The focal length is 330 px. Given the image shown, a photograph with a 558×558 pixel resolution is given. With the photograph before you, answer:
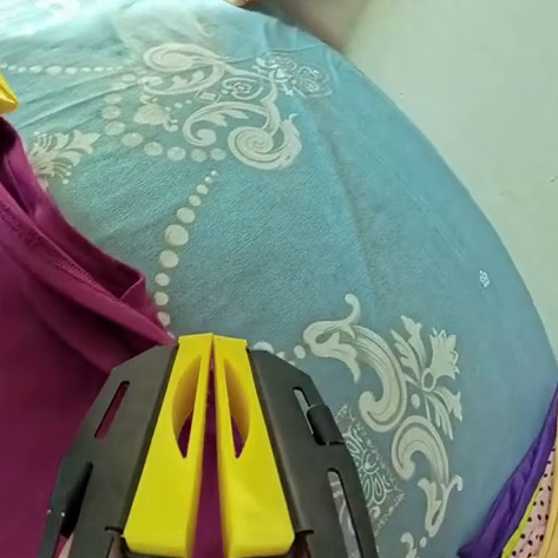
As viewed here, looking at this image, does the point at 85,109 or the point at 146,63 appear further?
the point at 146,63

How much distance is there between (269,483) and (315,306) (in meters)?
0.253

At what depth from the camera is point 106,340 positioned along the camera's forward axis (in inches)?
8.17

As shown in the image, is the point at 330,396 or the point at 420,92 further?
the point at 420,92

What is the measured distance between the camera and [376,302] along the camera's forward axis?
1.151ft

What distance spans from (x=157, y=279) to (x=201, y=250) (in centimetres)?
4.8

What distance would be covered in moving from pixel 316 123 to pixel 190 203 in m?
0.241

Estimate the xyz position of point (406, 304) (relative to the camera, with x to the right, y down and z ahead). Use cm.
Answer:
(14.5, 2.5, 37.1)

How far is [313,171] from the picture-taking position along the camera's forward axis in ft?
1.292

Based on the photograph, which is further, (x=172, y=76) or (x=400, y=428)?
(x=172, y=76)

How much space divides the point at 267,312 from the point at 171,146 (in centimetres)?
19.7

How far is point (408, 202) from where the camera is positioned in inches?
17.98

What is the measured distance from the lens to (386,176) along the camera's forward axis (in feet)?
1.505

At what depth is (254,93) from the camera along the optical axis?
42.3 cm

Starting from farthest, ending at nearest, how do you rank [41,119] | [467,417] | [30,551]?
[467,417], [41,119], [30,551]

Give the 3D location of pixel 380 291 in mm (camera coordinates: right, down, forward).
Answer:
(110, 11, 359)

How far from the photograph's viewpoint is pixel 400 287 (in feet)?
1.239

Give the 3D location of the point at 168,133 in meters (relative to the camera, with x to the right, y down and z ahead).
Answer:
(-0.110, -0.160, 0.331)

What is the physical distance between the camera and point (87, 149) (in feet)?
0.929

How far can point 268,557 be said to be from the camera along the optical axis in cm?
5.1

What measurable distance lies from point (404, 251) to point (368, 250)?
61mm

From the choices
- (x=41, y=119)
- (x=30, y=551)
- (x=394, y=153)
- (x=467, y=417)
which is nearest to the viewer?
(x=30, y=551)

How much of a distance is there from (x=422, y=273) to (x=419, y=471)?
230 millimetres
